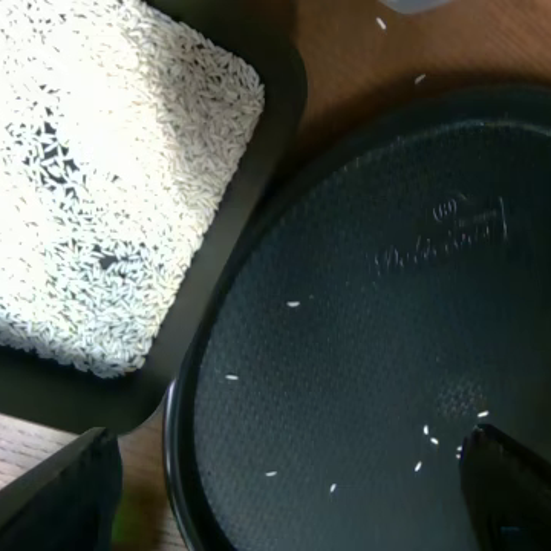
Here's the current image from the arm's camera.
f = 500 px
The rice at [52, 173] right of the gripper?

no

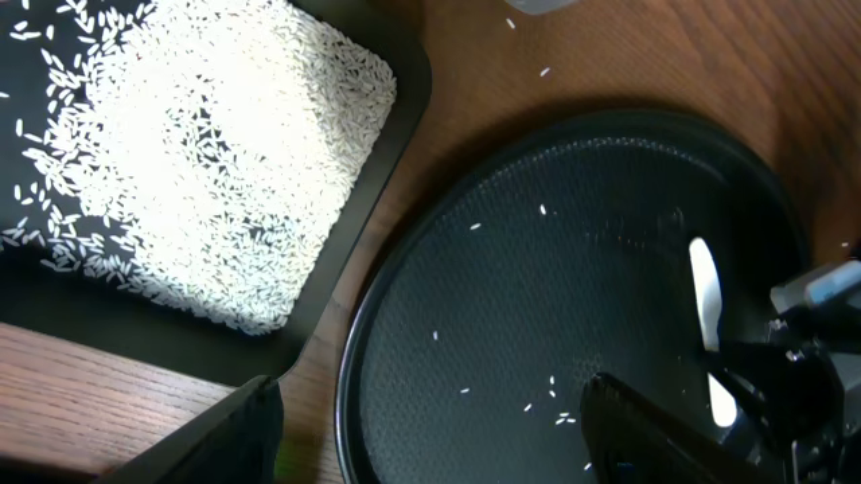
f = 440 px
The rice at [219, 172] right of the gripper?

no

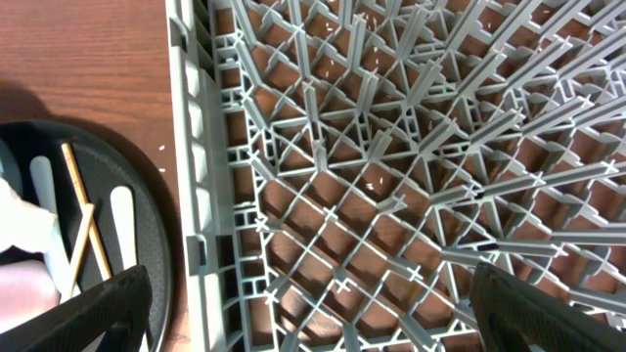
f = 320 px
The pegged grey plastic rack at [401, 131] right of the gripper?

yes

